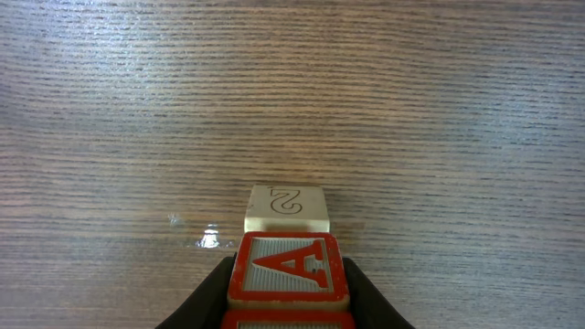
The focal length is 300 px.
- how far till the fingertips are even with the block at (287,208)
(in inches)
- Roughly 0.9 in ahead of the tips.
- In the gripper's own frame, what is the left/right and up/down move toward the block at (287,208)? (in inches)
- Go 0.0 in to the left and 0.4 in up.
